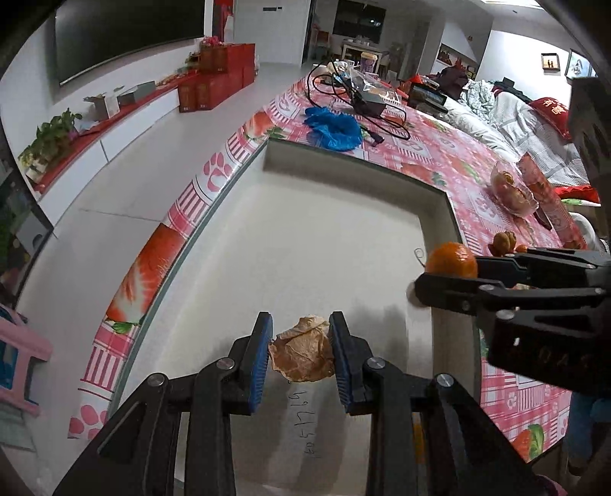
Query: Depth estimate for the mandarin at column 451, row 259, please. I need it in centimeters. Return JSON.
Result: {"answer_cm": 11.0}
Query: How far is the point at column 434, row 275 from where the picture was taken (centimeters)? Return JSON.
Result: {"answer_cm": 10.9}
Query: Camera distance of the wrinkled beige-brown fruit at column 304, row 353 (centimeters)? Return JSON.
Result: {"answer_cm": 9.7}
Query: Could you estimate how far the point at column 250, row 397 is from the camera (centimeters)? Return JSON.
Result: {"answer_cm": 6.6}
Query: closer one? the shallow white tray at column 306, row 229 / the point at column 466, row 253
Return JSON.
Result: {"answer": "point at column 466, row 253"}
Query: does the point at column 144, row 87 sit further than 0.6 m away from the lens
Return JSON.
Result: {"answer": true}
